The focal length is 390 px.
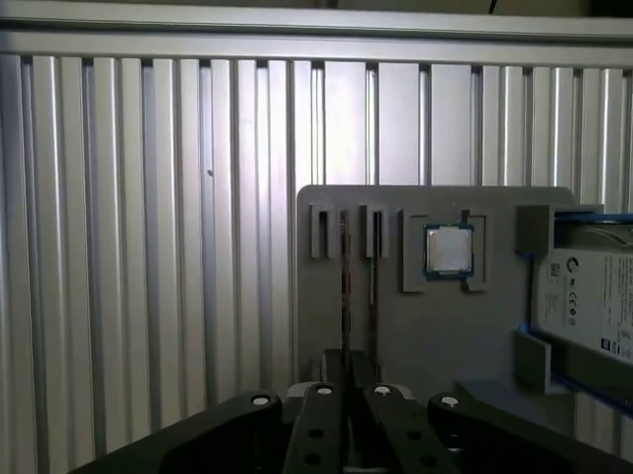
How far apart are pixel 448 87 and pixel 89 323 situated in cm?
30.8

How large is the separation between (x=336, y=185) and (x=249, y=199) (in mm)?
62

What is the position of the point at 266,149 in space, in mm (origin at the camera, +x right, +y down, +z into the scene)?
(-35, -62, 278)

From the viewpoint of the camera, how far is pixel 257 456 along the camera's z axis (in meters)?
0.101

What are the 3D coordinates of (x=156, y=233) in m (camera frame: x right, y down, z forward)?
(-0.113, -0.003, 0.274)

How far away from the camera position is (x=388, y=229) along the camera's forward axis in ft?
0.841

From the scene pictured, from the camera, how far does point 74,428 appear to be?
0.274m

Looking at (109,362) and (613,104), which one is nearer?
(109,362)

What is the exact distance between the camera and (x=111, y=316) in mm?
274

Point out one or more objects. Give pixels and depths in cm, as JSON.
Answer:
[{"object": "square processor chip", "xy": [448, 250], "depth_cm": 26.9}, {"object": "gray holder", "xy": [414, 326], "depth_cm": 28.1}, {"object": "hard drive", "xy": [584, 301], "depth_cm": 23.2}]

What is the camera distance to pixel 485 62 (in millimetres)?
287

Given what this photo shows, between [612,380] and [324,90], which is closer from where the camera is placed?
[612,380]

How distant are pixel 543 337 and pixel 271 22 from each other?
0.951 ft

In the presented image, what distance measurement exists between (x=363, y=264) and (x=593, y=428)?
0.754 ft

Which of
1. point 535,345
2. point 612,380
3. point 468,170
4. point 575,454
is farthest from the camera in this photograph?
point 468,170

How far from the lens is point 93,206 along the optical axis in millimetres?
271

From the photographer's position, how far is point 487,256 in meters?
0.274

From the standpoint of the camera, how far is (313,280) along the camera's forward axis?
0.274 metres
